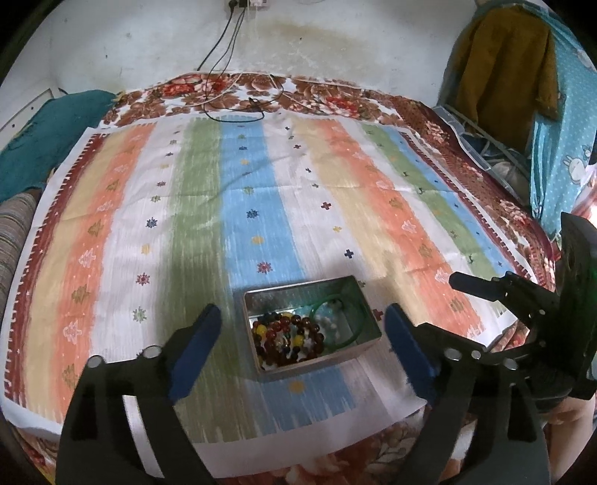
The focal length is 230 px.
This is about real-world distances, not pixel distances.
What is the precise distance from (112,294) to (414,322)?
1.538ft

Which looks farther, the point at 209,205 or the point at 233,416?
the point at 209,205

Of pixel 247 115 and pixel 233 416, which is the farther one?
pixel 247 115

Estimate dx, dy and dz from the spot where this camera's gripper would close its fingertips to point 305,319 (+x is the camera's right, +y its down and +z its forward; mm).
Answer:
(4, 59, 155)

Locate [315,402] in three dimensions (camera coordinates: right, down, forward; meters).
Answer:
(0.015, 0.183, 0.224)

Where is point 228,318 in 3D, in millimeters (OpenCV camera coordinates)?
(-96, 93, 276)

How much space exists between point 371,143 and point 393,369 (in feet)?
2.264

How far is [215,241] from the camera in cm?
34.9

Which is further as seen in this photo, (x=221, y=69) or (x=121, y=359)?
(x=221, y=69)

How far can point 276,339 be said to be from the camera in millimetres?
270

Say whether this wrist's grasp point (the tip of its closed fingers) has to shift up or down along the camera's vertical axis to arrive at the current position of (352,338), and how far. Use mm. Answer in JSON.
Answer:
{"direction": "down", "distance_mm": 80}

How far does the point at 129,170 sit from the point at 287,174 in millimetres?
385

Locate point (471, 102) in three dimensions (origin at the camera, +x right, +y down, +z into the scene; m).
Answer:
(0.909, -0.778, 0.794)

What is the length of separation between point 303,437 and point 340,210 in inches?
15.42

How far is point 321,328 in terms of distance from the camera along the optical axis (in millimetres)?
291

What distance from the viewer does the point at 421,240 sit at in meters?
0.456

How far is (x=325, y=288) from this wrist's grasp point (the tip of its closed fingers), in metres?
0.159

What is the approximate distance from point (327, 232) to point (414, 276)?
18.1 centimetres

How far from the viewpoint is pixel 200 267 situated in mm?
313

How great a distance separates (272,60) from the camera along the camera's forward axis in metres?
0.754

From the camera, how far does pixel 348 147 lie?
638mm

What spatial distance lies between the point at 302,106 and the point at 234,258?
71.0 centimetres

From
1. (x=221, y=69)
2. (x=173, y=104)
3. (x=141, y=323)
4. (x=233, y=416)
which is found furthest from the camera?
(x=221, y=69)

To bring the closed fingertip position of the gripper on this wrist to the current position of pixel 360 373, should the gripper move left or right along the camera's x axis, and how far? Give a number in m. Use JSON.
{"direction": "right", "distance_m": 0.076}

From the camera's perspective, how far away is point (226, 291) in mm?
299

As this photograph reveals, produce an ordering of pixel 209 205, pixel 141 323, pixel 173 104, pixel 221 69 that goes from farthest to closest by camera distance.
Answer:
pixel 221 69 → pixel 173 104 → pixel 209 205 → pixel 141 323

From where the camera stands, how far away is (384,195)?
51.8 cm
